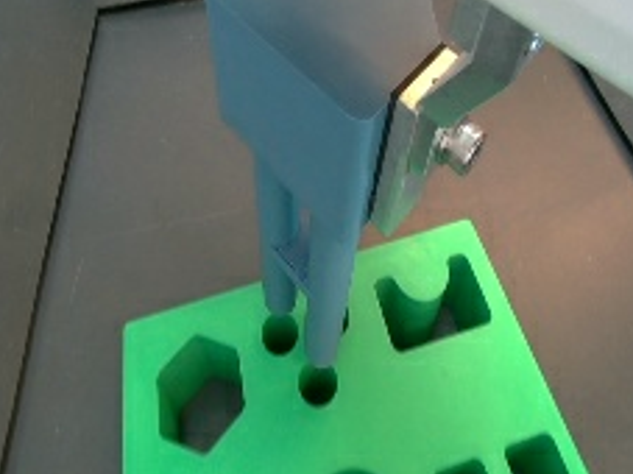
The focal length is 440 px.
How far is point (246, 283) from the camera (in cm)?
33.6
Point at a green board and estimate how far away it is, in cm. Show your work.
Position in the image: (436, 408)
Endpoints: (124, 394), (547, 394)
Span in the image = 547 - 124 = 423 px
Physical span: about 23.5 cm
Depth = focal length * physical span / span in the image = 440 * 23.5 / 423 = 24.4 cm
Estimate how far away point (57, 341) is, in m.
0.324
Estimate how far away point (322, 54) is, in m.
0.129
